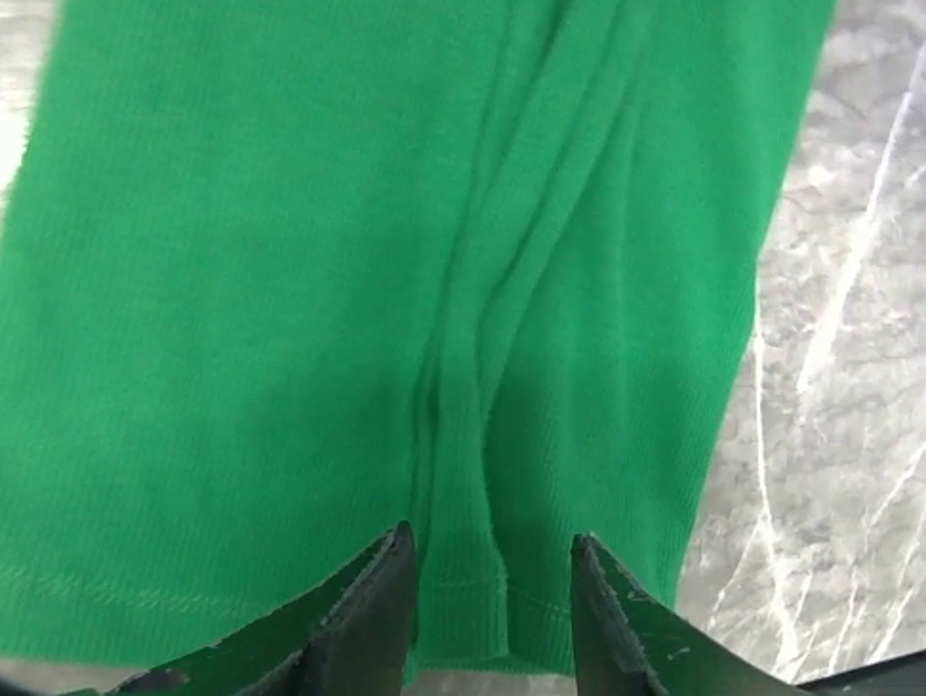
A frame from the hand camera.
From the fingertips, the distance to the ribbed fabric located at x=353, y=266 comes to 74 millimetres.
